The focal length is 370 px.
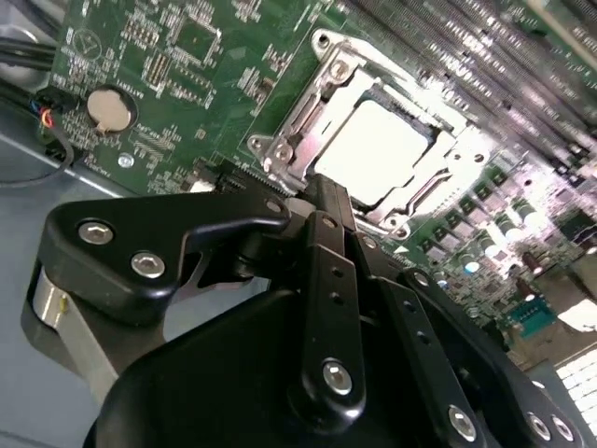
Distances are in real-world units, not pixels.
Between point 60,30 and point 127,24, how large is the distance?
42 millimetres

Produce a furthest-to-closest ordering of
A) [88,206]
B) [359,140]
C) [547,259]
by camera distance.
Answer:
[547,259], [359,140], [88,206]

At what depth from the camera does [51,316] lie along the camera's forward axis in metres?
0.075

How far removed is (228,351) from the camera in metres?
0.066

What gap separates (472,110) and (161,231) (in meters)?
0.149

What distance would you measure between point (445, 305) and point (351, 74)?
0.102m

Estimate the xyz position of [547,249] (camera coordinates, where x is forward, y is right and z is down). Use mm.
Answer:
(211, 144, 16)

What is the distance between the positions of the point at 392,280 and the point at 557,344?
176 millimetres

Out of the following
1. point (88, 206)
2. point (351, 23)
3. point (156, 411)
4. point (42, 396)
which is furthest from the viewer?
point (351, 23)

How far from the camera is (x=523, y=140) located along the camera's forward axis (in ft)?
0.570

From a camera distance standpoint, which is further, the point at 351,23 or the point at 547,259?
the point at 547,259

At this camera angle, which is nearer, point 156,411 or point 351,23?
point 156,411

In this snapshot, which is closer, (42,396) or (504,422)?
(504,422)

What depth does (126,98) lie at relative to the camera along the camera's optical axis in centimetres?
17.0

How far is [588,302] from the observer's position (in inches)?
7.62

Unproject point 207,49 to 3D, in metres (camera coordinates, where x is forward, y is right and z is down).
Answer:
(0.160, -0.039, -0.075)

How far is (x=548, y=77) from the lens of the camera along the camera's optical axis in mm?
157

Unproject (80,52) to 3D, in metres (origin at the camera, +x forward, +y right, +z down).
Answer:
(0.162, -0.096, -0.075)

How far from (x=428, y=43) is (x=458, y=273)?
5.29 inches

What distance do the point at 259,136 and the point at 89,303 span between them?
0.411ft

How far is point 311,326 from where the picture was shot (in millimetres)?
71

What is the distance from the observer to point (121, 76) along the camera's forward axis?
16.7cm

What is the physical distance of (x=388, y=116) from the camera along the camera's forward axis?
16.3 cm
